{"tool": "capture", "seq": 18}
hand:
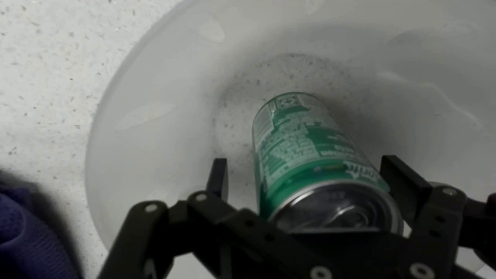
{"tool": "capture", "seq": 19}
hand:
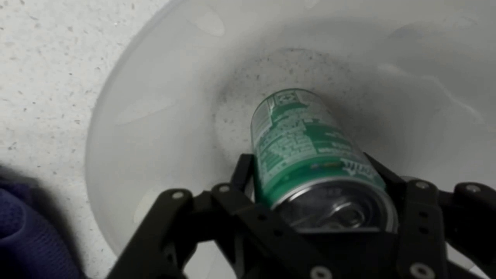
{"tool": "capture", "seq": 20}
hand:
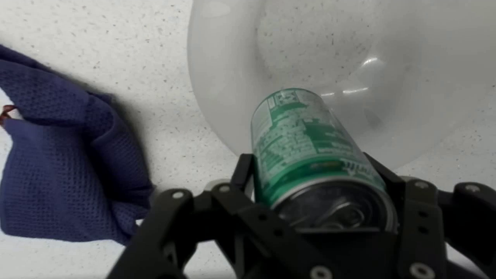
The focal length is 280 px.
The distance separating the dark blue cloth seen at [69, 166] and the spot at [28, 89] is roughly 78 mm.
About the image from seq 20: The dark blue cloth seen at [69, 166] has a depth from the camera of 250 mm.
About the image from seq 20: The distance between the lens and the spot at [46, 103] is 259 mm.
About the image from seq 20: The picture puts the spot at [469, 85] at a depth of 266 mm.
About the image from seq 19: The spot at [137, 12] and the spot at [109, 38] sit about 24 mm from each other.
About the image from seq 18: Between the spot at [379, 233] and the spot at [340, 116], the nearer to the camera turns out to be the spot at [379, 233].
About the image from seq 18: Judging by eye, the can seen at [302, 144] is 131 mm from the camera.
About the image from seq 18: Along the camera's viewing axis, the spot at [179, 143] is 208 mm out.
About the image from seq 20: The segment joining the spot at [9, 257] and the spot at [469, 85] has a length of 589 mm.
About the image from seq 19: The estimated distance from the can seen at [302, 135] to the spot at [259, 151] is 27 mm.
